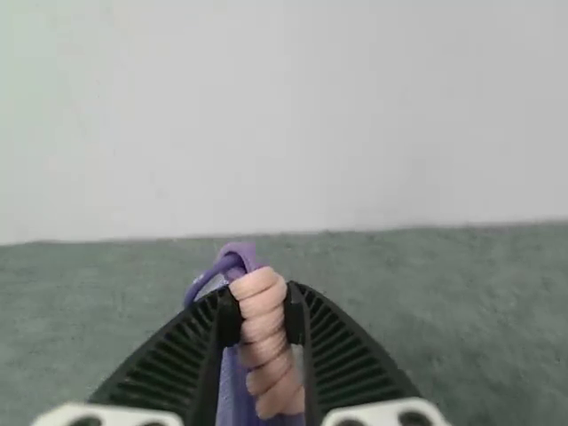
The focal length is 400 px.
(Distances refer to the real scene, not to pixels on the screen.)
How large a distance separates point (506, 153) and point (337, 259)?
0.185m

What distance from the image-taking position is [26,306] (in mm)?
382

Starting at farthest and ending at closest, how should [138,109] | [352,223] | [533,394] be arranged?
[352,223], [138,109], [533,394]

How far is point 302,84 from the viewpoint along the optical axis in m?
0.342

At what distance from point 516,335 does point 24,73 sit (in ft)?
1.505

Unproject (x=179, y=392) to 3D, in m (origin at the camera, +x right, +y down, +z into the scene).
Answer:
(-0.023, 0.037, 0.082)

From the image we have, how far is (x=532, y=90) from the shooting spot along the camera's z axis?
0.337 m

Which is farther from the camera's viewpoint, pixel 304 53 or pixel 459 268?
pixel 459 268

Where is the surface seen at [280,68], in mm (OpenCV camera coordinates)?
(-11, -121, 335)

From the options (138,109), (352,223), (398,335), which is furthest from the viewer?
(352,223)

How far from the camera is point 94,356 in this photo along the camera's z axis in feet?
1.087

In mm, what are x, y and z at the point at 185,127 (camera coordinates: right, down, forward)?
(-99, -79, 368)

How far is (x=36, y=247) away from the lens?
17.79 inches

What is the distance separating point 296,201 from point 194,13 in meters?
0.193

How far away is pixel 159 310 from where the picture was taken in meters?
0.363

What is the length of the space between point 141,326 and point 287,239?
0.537 feet

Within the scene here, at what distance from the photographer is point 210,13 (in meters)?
0.312

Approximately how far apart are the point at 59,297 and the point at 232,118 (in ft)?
0.786

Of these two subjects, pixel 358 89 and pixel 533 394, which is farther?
pixel 358 89

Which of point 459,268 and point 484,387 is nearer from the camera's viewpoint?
point 484,387

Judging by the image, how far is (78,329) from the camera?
35.4 centimetres

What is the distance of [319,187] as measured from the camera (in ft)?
1.320

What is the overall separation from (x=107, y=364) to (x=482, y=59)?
38.9 cm
